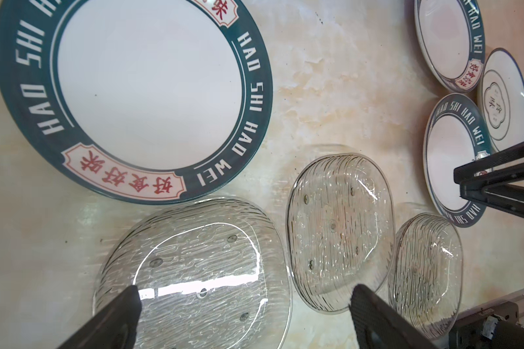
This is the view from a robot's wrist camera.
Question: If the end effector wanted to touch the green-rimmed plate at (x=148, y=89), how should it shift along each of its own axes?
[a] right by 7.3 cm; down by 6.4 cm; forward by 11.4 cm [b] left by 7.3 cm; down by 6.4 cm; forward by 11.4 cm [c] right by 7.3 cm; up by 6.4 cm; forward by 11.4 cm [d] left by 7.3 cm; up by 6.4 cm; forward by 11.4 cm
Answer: d

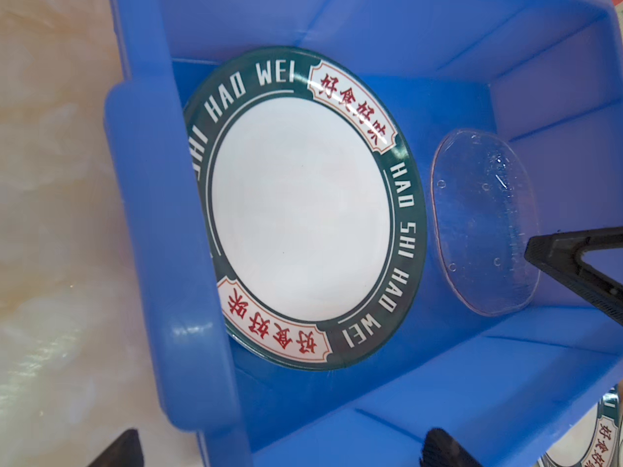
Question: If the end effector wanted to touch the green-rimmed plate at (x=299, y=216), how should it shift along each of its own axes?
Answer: Right by 1.1 cm; up by 1.5 cm; forward by 13.3 cm.

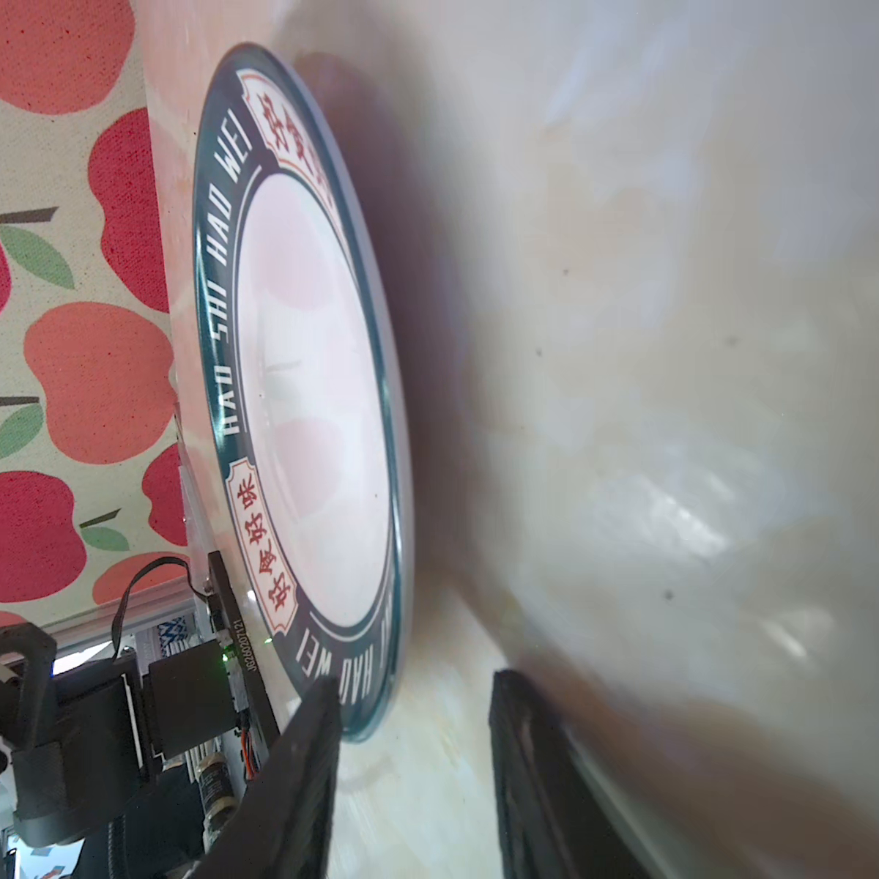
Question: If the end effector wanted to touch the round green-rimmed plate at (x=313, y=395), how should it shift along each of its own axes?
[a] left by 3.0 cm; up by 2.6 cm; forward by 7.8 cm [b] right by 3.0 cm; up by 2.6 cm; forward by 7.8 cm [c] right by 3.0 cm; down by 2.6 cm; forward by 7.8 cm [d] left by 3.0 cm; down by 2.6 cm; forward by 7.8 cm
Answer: a

